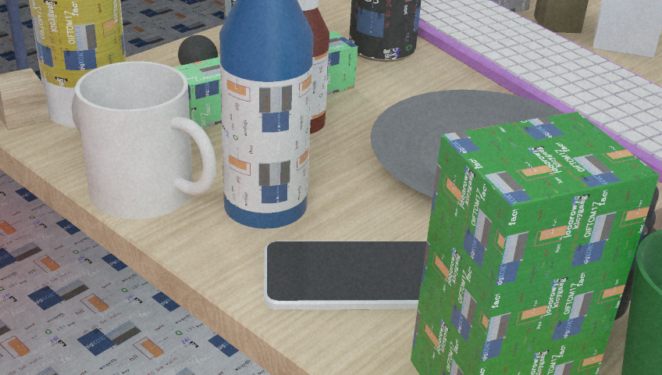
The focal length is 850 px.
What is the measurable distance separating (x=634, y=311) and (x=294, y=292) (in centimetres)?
21.9

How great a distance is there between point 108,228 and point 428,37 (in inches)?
18.15

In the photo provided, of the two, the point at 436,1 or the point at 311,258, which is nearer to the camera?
the point at 311,258

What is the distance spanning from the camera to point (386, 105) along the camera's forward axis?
833 mm

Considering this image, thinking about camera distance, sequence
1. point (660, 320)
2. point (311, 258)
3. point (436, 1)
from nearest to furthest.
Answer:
point (660, 320), point (311, 258), point (436, 1)

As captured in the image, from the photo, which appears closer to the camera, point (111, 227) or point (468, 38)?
point (111, 227)

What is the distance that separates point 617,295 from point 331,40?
0.452 meters

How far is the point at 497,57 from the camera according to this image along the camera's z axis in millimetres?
898

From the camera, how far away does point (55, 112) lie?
2.522 feet

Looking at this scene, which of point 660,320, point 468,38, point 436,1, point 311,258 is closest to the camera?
point 660,320

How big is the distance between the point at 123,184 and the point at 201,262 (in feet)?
0.286

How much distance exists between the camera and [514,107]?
32.06 inches

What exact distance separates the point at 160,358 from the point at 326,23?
0.852 meters

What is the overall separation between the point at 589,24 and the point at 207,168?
0.598 m

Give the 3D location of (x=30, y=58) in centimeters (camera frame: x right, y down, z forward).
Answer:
(-92.4, -39.5, 262.1)

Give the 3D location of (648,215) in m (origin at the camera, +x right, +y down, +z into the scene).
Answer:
(0.200, 0.017, 0.536)

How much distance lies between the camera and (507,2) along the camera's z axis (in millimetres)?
1039

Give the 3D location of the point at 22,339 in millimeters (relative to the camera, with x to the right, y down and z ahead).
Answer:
(-588, 289, 1622)

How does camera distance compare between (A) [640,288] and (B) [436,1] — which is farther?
(B) [436,1]

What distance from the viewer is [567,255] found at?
0.436m

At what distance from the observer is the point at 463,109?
81.1 cm

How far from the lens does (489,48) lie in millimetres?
915

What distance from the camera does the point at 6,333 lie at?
1.634 metres
